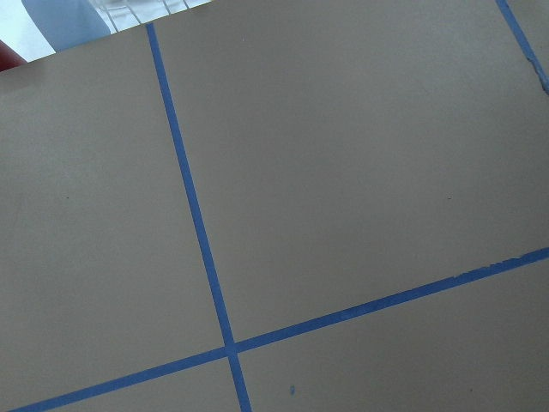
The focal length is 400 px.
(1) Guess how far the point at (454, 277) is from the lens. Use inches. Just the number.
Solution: 15.6
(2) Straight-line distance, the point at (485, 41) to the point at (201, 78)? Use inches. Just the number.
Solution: 12.8
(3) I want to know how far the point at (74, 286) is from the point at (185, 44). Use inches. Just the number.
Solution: 12.1
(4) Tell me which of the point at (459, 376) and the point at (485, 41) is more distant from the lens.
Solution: point at (485, 41)
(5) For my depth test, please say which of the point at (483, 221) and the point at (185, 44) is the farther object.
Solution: point at (185, 44)
